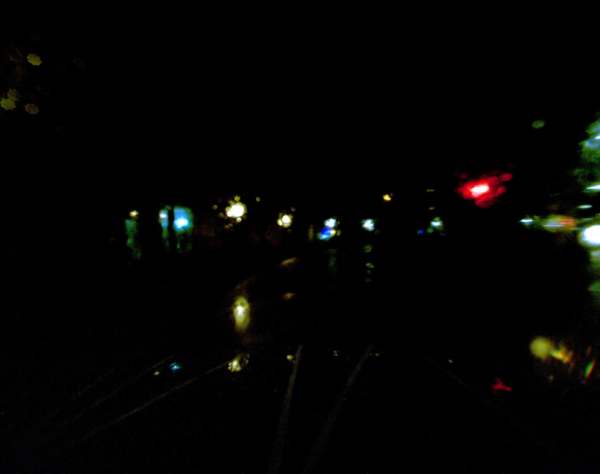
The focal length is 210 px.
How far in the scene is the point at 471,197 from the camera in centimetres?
563

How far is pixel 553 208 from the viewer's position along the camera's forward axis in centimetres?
4546

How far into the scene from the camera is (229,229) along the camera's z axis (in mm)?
18449

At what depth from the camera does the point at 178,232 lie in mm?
13005

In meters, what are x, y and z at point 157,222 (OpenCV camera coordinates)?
(-7.81, -0.94, 11.48)

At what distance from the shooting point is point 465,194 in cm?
565

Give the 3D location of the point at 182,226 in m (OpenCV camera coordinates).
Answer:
(-7.95, -0.83, 14.07)

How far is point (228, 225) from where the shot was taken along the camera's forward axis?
18.4 metres

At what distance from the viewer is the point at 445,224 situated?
142 feet

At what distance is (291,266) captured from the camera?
12.4 m

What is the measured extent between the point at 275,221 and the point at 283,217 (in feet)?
5.10

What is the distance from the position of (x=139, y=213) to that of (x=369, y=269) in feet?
38.1

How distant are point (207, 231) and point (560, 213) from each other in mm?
72139

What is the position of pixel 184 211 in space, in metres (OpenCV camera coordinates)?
(-7.81, -1.88, 14.16)

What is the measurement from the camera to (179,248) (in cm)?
1391
